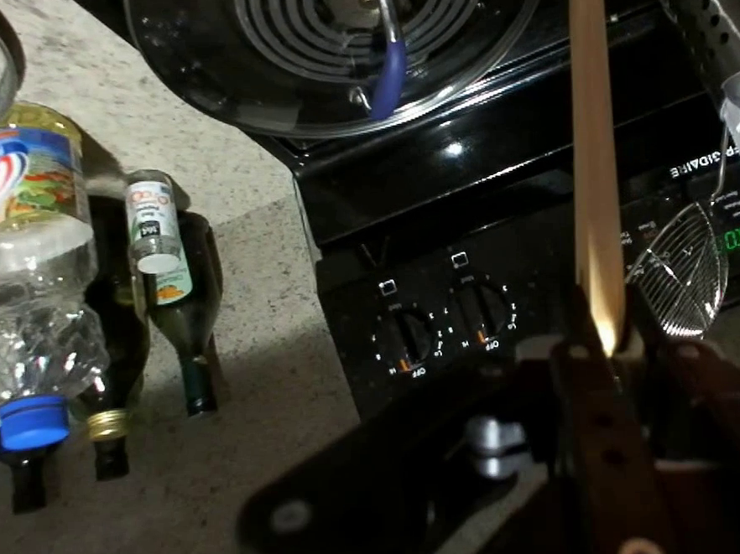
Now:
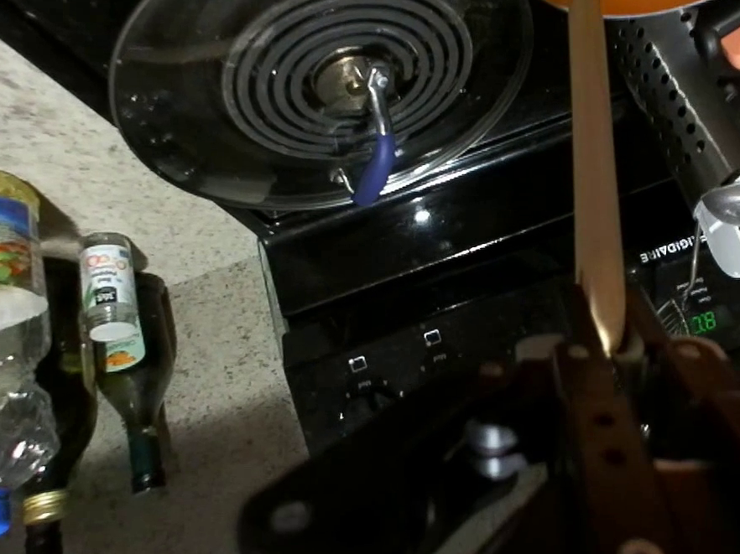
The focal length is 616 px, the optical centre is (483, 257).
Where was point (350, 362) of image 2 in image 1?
[380, 286]
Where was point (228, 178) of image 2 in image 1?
[256, 106]
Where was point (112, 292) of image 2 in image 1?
[155, 225]
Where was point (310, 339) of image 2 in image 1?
[342, 265]
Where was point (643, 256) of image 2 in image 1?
[673, 171]
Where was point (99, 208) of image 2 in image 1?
[138, 144]
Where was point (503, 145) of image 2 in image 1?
[528, 65]
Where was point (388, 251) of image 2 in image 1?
[416, 178]
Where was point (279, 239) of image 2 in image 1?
[309, 170]
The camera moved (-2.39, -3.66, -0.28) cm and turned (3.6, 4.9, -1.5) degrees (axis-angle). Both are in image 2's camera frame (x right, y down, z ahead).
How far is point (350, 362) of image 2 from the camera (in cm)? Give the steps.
Match in image 1: (380, 286)
Lens distortion: small
Without the rotation = (380, 286) rotated by (-3.6, -4.9, 1.5) degrees = (323, 322)
Disparity in y = 322 - 362 = -40 px
Pixels from centre = 322 - 257 = 65 px
Depth = (focal length * move down - pixels from centre * move ahead) / disparity = (616 * (-3.66) - 65 * (-0.28)) / (-40) = (-2254.56 - (-18.2)) / (-40) = -2236.36 / (-40) = 55.9 cm
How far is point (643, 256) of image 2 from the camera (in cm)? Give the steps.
Match in image 1: (673, 171)
Lens distortion: small
Without the rotation = (673, 171) rotated by (-3.6, -4.9, 1.5) degrees = (617, 216)
Disparity in y = 216 - 256 = -40 px
Pixels from centre = 216 - 257 = -41 px
Depth = (focal length * move down - pixels from centre * move ahead) / disparity = (616 * (-3.66) - (-41) * (-0.28)) / (-40) = (-2254.56 - 11.48) / (-40) = -2266.04 / (-40) = 56.7 cm
